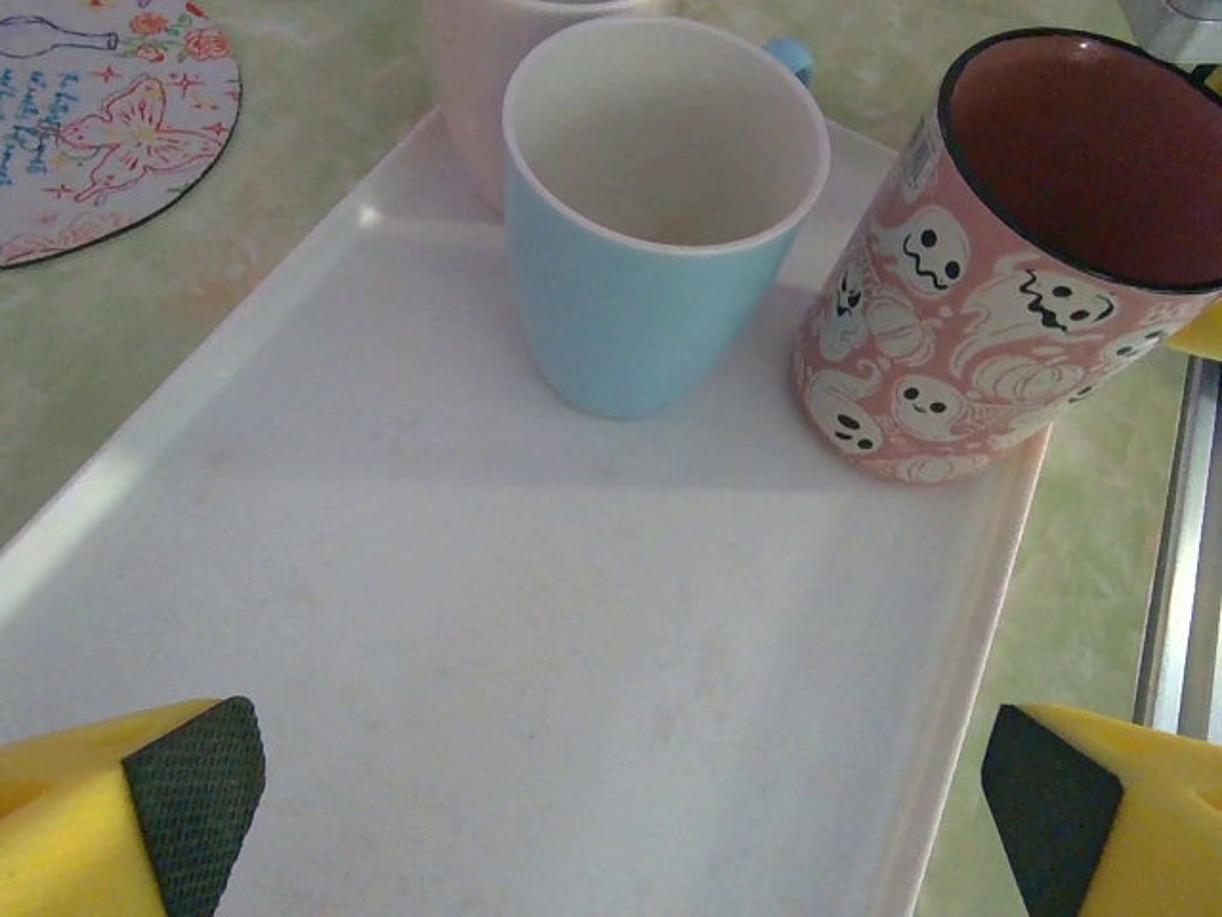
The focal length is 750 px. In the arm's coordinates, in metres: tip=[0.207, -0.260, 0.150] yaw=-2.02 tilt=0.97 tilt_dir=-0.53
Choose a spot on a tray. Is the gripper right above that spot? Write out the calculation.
Tray: at (566, 660)
Spot straight below the gripper: (569, 767)
Offset right in the picture ≈ -0.003 m
Offset up in the picture ≈ 0.031 m
Picture right, in the arm's axes = (cos(yaw), sin(yaw)) = (cos(-2.02), sin(-2.02)) = (-0.434, -0.901)
Picture up, in the arm's axes = (-sin(yaw), cos(yaw)) = (0.901, -0.434)
Move = offset right * picture right + offset up * picture up = -0.003 * (-0.434, -0.901) + 0.031 * (0.901, -0.434) = (0.029, -0.011) m
New position = tip + move = (0.207, -0.260) + (0.029, -0.011) = (0.236, -0.271) m
Length of the move = sqrt(0.029^2 + (-0.011)^2) = 0.031 m
Lined up (within 0.02 m)? 0.031 >= 0.02, so no
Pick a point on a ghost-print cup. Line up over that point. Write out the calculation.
Ghost-print cup: at (1037, 239)
Spot straight below the gripper: (569, 767)
Offset right in the picture ≈ 0.095 m
Offset up in the picture ≈ 0.102 m
Picture right, in the arm's axes = (cos(yaw), sin(yaw)) = (cos(-2.02), sin(-2.02)) = (-0.434, -0.901)
Picture up, in the arm's axes = (-sin(yaw), cos(yaw)) = (0.901, -0.434)
Move = offset right * picture right + offset up * picture up = 0.095 * (-0.434, -0.901) + 0.102 * (0.901, -0.434) = (0.051, -0.130) m
New position = tip + move = (0.207, -0.260) + (0.051, -0.130) = (0.258, -0.390) m
Length of the move = sqrt(0.051^2 + (-0.130)^2) = 0.140 m
Lined up before the move (within 0.02 m)? 0.140 >= 0.02, so no
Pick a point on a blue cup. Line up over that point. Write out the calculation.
Blue cup: at (669, 148)
Spot straight below the gripper: (569, 767)
Offset right in the picture ≈ 0.021 m
Offset up in the picture ≈ 0.173 m
Picture right, in the arm's axes = (cos(yaw), sin(yaw)) = (cos(-2.02), sin(-2.02)) = (-0.434, -0.901)
Picture up, in the arm's axes = (-sin(yaw), cos(yaw)) = (0.901, -0.434)
Move = offset right * picture right + offset up * picture up = 0.021 * (-0.434, -0.901) + 0.173 * (0.901, -0.434) = (0.147, -0.094) m
New position = tip + move = (0.207, -0.260) + (0.147, -0.094) = (0.354, -0.354) m
Length of the move = sqrt(0.147^2 + (-0.094)^2) = 0.174 m
Lined up before the move (within 0.02 m)? 0.174 >= 0.02, so no
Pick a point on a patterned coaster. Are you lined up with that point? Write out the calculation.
Patterned coaster: at (121, 90)
Spot straight below the gripper: (569, 767)
Offset right in the picture ≈ -0.193 m
Offset up in the picture ≈ 0.251 m
Picture right, in the arm's axes = (cos(yaw), sin(yaw)) = (cos(-2.02), sin(-2.02)) = (-0.434, -0.901)
Picture up, in the arm's axes = (-sin(yaw), cos(yaw)) = (0.901, -0.434)
Move = offset right * picture right + offset up * picture up = -0.193 * (-0.434, -0.901) + 0.251 * (0.901, -0.434) = (0.310, 0.065) m
New position = tip + move = (0.207, -0.260) + (0.310, 0.065) = (0.517, -0.195) m
Length of the move = sqrt(0.310^2 + 0.065^2) = 0.317 m
Lined up (within 0.02 m)? 0.317 >= 0.02, so no
